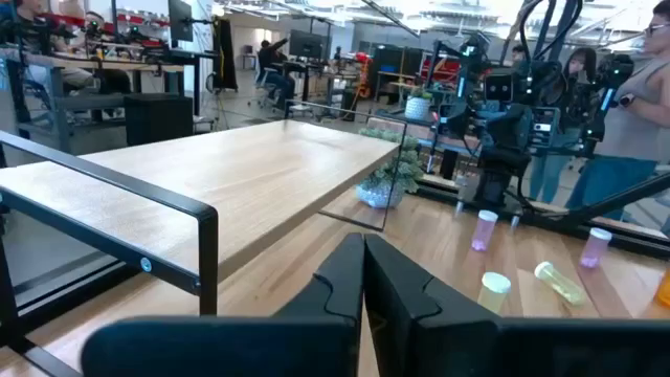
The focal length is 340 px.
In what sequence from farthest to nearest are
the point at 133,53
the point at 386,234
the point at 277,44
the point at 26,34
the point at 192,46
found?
the point at 277,44, the point at 192,46, the point at 133,53, the point at 26,34, the point at 386,234

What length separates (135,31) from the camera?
11.105 ft

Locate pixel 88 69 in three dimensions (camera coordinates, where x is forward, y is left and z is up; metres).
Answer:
(3.172, 2.354, 1.153)

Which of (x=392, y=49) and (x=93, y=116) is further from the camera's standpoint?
(x=392, y=49)

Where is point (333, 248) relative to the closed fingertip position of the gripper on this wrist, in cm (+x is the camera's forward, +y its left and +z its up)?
(37.7, 1.6, -6.3)

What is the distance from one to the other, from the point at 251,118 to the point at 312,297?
15.153ft

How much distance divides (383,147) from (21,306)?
16.41 inches

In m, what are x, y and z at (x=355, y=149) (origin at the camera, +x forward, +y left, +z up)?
(0.439, -0.023, 0.055)

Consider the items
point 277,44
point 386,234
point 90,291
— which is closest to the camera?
point 90,291

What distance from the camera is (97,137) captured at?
3.45 m

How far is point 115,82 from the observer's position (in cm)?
348.7

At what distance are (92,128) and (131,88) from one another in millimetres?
675

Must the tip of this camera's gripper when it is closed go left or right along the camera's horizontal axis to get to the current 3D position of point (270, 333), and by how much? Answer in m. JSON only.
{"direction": "left", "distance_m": 0.017}

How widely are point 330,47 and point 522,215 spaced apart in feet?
13.58

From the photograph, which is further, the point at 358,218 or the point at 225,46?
the point at 225,46

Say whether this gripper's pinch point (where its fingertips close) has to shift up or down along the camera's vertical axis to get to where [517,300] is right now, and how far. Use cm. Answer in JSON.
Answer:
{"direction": "down", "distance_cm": 11.9}

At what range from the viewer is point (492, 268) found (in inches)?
19.38

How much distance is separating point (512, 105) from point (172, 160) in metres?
0.51

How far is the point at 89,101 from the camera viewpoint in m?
3.11

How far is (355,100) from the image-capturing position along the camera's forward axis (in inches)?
162.51

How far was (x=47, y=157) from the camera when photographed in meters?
0.18

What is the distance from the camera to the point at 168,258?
0.550 feet

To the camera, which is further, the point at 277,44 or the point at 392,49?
the point at 277,44

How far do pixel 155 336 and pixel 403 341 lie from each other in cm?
4.8

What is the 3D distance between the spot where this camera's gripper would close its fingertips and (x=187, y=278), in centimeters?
9.7

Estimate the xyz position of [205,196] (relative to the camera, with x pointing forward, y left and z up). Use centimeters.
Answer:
(24.2, 9.4, -0.3)

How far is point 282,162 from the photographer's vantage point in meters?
0.34
